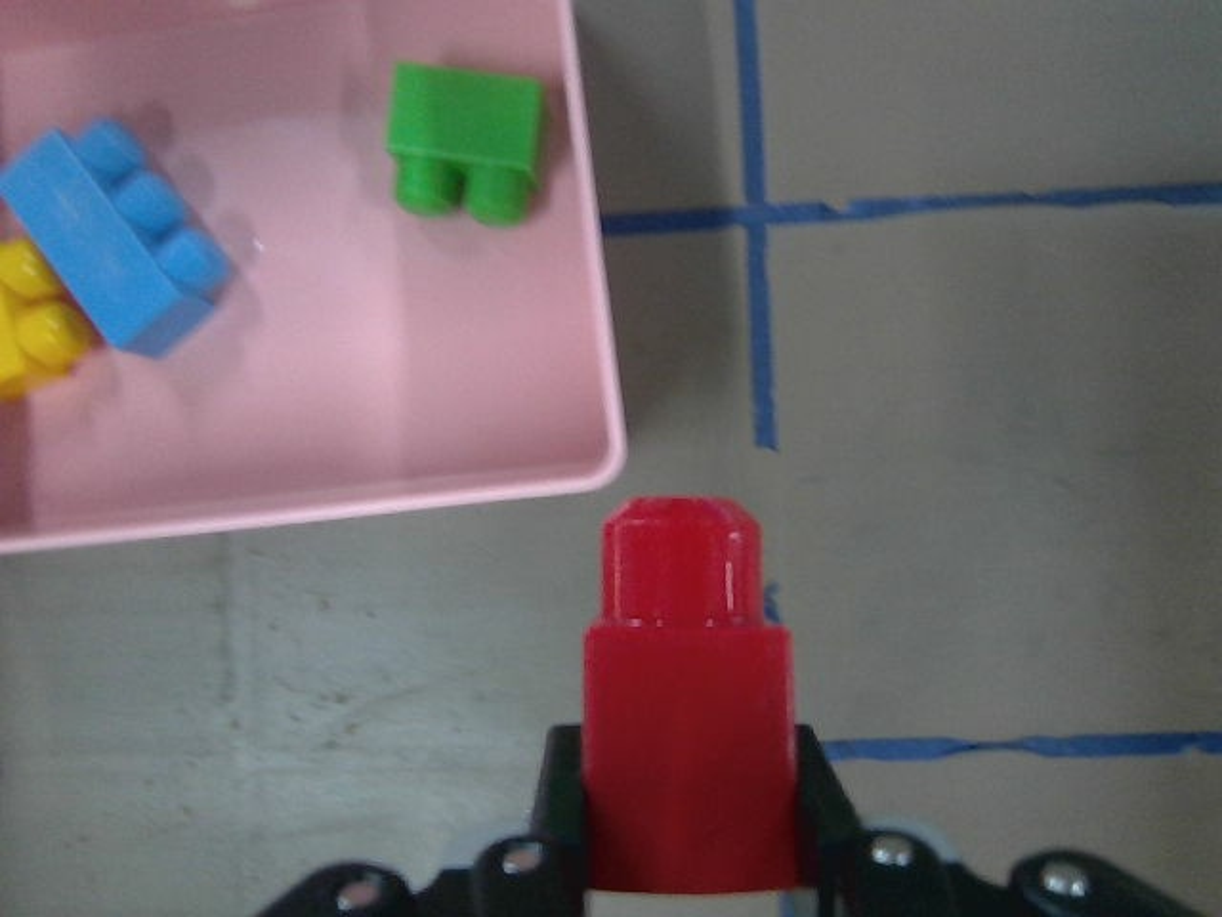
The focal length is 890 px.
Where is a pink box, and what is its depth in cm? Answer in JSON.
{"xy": [392, 362], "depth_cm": 40.7}
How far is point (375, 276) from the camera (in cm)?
40.8
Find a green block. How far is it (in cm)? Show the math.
Pixel: (464, 128)
Opposite edges: (388, 136), (539, 155)
Size in pixels = √((539 − 388)² + (155 − 136)²) = 152 px
Physical size ≈ 6.5 cm
Distance = focal length × physical size ÷ size in pixels = 890 × 6.5 ÷ 152 = 38.1 cm
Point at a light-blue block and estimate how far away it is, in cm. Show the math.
Pixel: (104, 218)
Opposite edges: (44, 138), (189, 330)
Size in pixels = √((189 − 44)² + (330 − 138)²) = 241 px
Physical size ≈ 10.0 cm
Distance = focal length × physical size ÷ size in pixels = 890 × 10.0 ÷ 241 = 36.9 cm
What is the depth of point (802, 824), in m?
0.129
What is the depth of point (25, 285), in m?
0.391
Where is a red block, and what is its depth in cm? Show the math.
Pixel: (690, 765)
Opposite edges: (585, 697), (792, 694)
Size in pixels = √((792 − 585)² + (697 − 694)²) = 207 px
Physical size ≈ 3.2 cm
Distance = focal length × physical size ÷ size in pixels = 890 × 3.2 ÷ 207 = 13.8 cm
